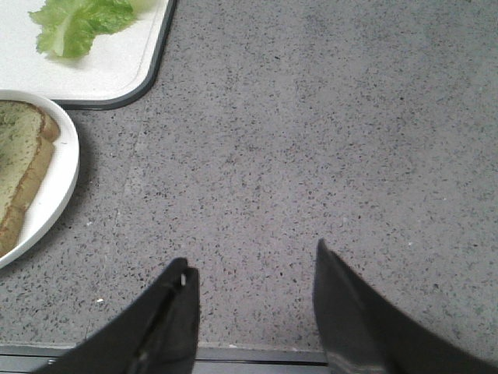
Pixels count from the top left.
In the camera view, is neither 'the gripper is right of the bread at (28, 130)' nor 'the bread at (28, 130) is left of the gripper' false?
Yes.
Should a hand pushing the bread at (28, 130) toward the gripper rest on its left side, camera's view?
Yes.
